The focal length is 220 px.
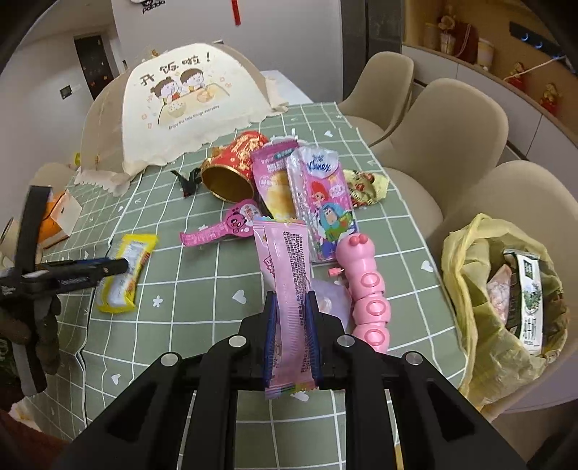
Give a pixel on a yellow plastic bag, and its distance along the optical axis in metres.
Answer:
[469, 260], 0.180 metres

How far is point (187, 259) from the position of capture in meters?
0.24

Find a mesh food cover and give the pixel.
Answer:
(180,108)

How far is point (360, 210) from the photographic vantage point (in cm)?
25.8

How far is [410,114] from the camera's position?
0.66 m

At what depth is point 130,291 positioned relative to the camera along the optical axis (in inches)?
8.25

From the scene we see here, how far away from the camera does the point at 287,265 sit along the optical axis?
0.13m

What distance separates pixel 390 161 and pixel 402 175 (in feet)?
0.26

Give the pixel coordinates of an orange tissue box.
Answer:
[61, 216]

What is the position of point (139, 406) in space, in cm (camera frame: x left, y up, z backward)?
(4.6, -5.0, -4.3)

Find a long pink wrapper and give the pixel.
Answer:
[285, 260]

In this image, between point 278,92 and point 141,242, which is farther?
point 278,92

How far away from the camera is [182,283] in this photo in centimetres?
22.3

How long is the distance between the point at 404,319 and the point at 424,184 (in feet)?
2.54

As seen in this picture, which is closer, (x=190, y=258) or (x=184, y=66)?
(x=190, y=258)

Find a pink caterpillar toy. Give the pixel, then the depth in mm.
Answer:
(365, 285), 179 mm

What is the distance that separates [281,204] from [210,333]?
5.76 inches

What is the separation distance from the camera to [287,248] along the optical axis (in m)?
0.14

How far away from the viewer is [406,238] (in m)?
0.23

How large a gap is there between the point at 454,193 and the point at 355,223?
61.6 centimetres

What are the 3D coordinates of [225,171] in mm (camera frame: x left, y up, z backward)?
(81, 91, -268)

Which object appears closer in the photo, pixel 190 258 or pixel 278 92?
pixel 190 258
